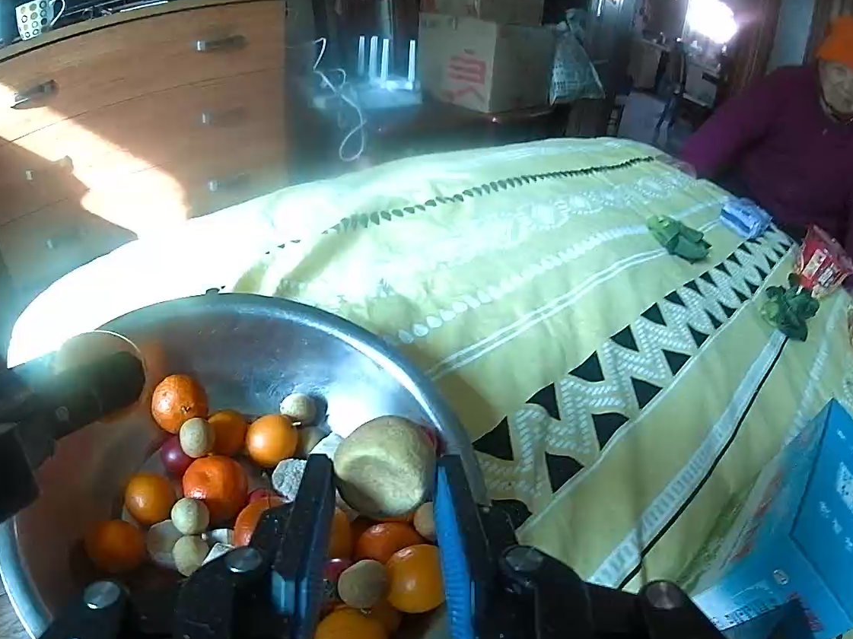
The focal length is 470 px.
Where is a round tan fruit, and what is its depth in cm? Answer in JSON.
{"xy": [385, 466], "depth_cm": 11.2}
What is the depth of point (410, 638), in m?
0.204
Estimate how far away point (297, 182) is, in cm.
128.6
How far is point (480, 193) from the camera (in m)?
0.633
